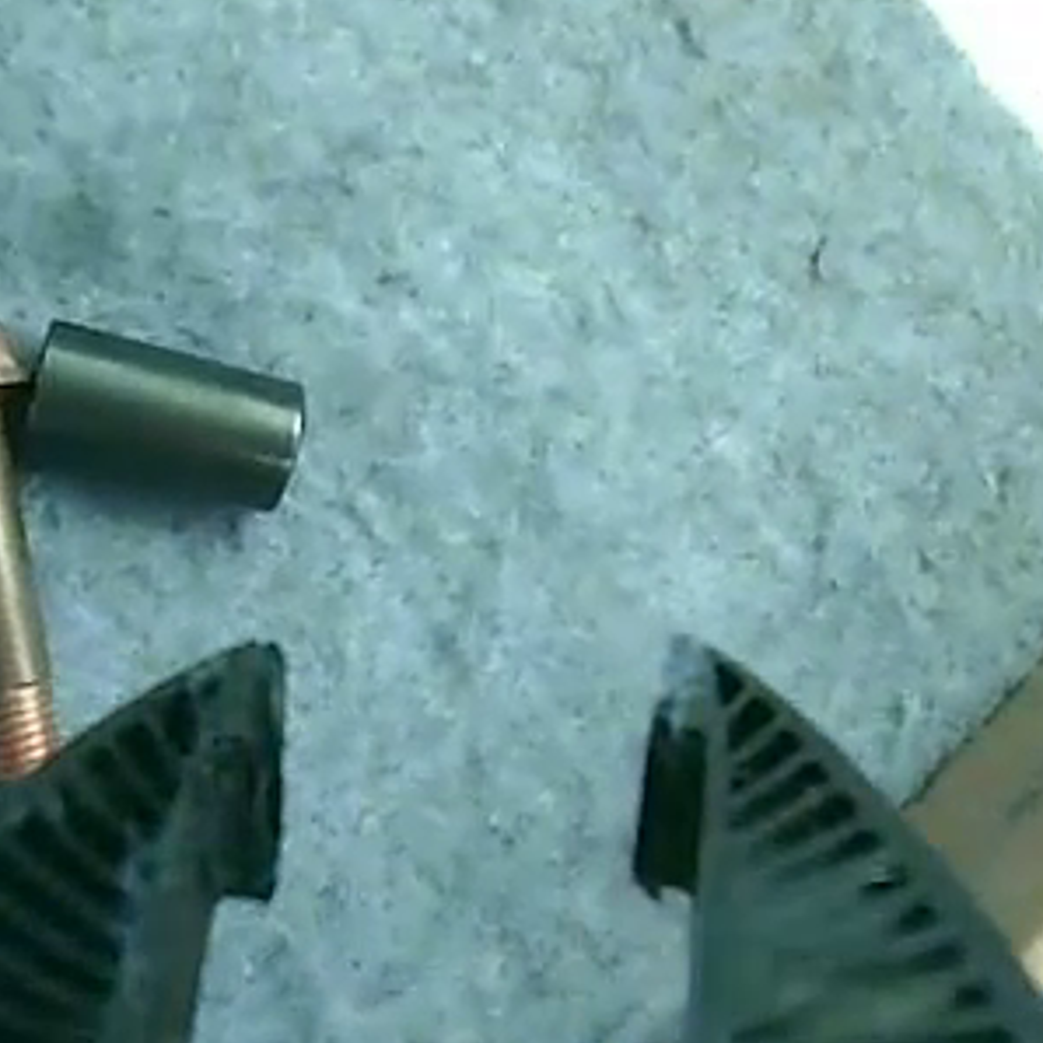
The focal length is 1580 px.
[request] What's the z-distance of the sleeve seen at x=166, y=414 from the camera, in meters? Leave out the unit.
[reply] 0.200
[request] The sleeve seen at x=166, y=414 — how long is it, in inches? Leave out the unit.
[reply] 1.3
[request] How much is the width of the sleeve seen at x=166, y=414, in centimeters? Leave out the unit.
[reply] 1.8
